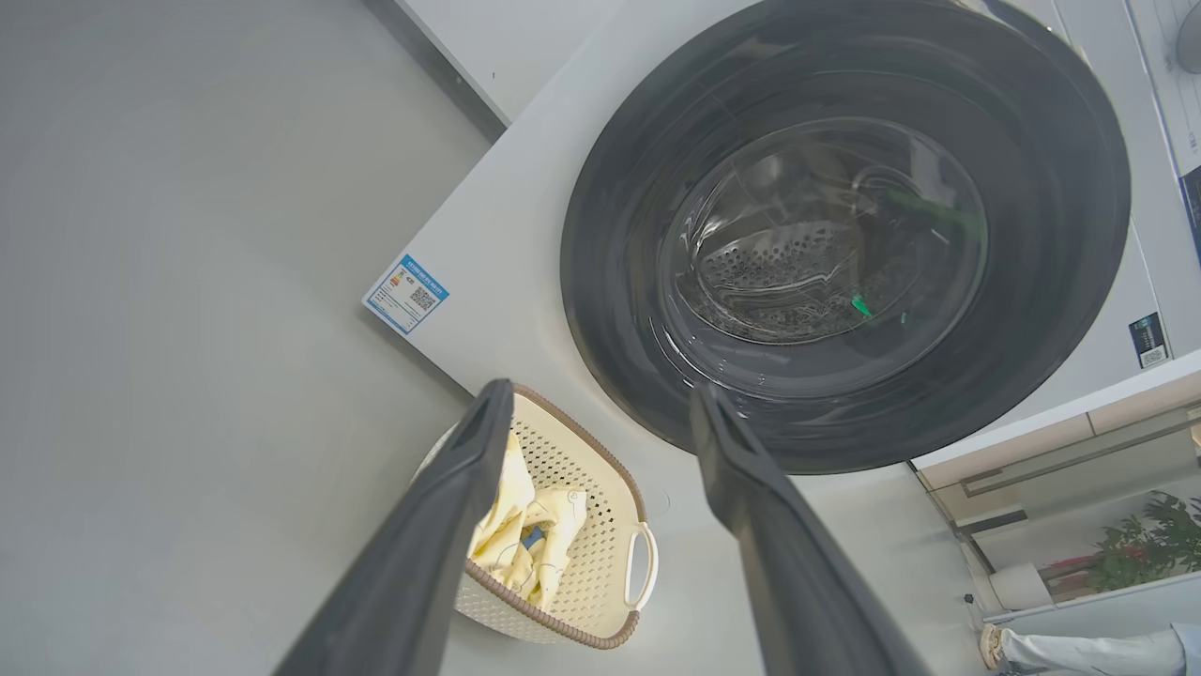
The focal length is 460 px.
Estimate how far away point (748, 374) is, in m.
0.54
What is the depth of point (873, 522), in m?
1.93
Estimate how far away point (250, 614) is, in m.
0.37
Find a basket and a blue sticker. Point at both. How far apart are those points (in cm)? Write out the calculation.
Basket: at (589, 616), depth: about 52.3 cm
Blue sticker: at (406, 297), depth: about 54.6 cm
Gap in the image plane: about 42.3 cm
Depth gap = 54.6 - 52.3 = 2.3 cm
Total distance = sqrt(gap in the image plane^2 + depth gap^2) = sqrt(42.3^2 + 2.3^2) = 42.4 cm
